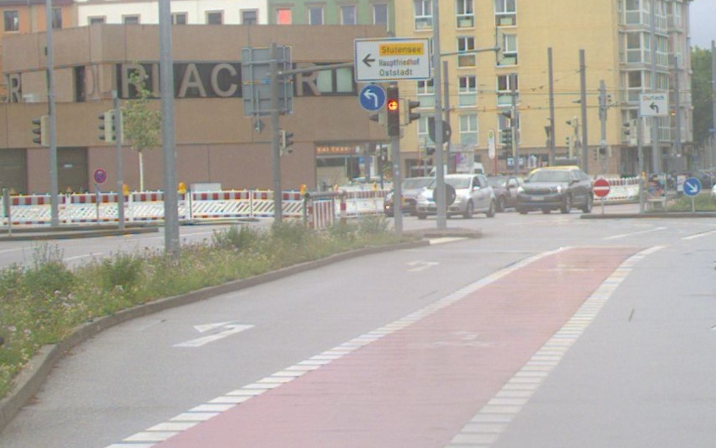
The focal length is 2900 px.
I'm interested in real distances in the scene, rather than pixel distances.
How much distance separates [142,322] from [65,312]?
155 inches

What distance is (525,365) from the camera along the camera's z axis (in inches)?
926

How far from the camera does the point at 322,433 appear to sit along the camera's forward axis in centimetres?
1734

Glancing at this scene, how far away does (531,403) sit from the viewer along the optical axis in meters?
19.6

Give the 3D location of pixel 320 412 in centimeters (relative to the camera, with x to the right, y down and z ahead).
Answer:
(-24, 121, 1880)

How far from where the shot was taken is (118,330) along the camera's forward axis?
28354 mm

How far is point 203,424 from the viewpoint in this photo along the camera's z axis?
18020mm

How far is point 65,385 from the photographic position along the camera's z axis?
68.8 feet

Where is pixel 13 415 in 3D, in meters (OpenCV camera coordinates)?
(-2.08, 1.15, 17.72)

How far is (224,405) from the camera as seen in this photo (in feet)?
64.3

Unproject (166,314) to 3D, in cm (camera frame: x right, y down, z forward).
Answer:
(-211, 99, 3213)

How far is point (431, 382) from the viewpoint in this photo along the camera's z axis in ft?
70.4

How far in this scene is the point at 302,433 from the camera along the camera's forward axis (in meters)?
17.4
